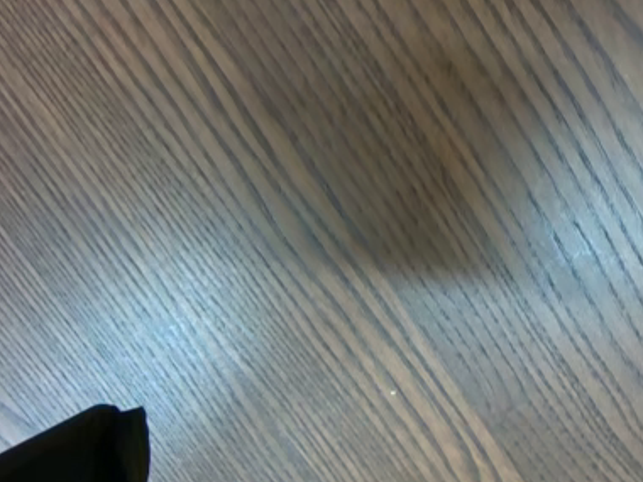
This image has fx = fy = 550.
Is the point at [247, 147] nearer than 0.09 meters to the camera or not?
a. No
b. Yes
a
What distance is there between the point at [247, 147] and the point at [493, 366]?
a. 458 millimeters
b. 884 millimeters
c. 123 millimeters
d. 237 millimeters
c
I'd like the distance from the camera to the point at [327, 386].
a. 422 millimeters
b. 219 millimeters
b
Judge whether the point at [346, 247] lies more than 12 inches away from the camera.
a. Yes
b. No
b
